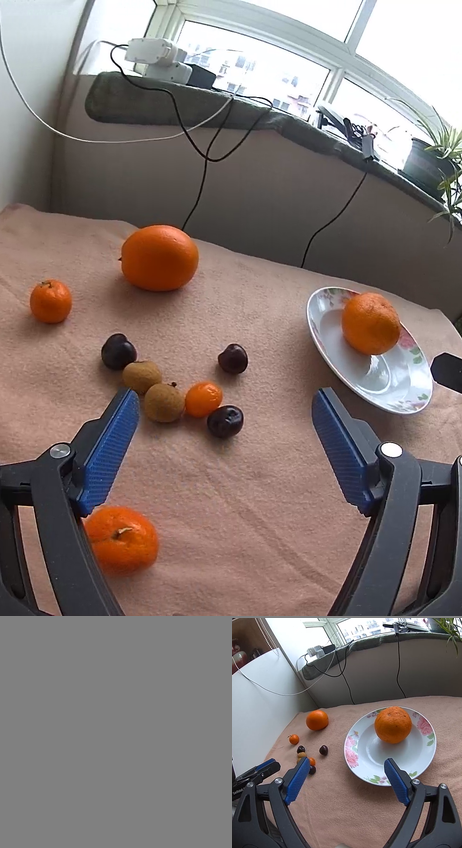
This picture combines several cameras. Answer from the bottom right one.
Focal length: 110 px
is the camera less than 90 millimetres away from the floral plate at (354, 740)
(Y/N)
N
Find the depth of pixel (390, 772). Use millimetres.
The depth is 92 millimetres.
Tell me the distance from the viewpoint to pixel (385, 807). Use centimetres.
Somewhere near 13.4 centimetres.
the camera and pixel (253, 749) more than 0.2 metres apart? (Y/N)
Y
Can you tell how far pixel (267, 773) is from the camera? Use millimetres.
Depth: 136 millimetres.
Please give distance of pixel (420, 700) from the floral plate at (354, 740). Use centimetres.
Straight line: 22.3 centimetres.
